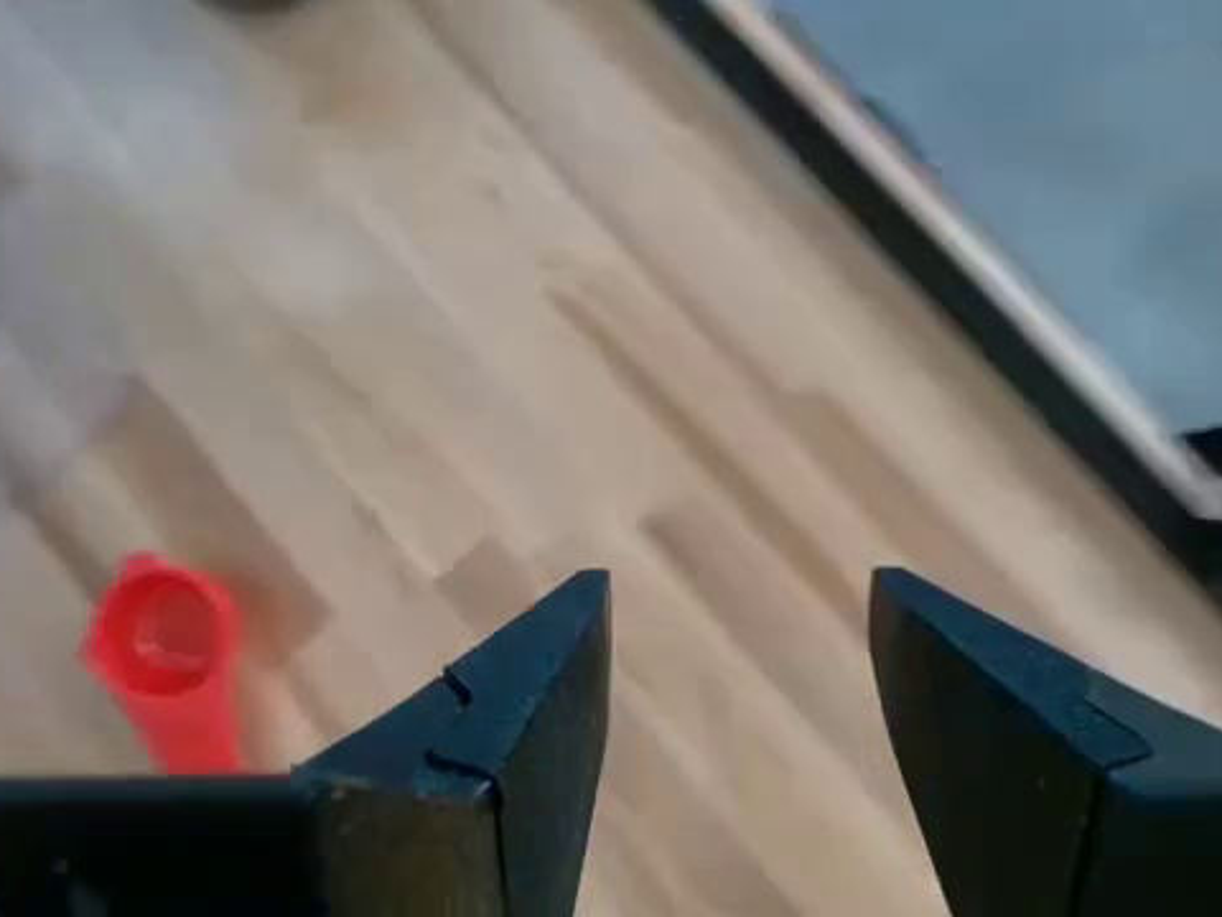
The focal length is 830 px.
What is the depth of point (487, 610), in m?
0.398
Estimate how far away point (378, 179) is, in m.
0.424
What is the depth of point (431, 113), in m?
0.428
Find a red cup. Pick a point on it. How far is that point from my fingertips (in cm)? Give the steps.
Where the fingertips would meet: at (753, 602), depth ~ 10.9 cm
Red cup: at (161, 640), depth ~ 38.9 cm
Ahead = object depth - fingertip depth = 38.9 - 10.9 = 28.0 cm
Right of the fingertips ~ -25.4 cm
Down from the fingertips ~ 6.7 cm
Total distance = sqrt(ahead**2 + right**2 + down**2) = sqrt(28.0**2 + (-25.4)**2 + 6.7**2) = 38.4 cm
